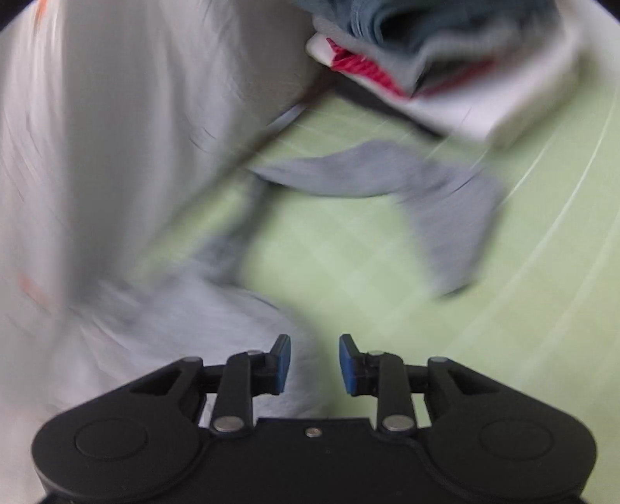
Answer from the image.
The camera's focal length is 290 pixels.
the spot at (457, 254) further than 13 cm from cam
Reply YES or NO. YES
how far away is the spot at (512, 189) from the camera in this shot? 18.9 cm
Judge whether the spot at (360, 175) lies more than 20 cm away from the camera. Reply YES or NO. YES
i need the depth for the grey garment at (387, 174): 26.9 cm
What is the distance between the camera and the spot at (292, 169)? 32.1 cm
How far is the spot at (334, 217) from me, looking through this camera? 27.4 cm
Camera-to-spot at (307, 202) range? 30.8 cm
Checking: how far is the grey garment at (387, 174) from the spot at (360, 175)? 3.1 cm
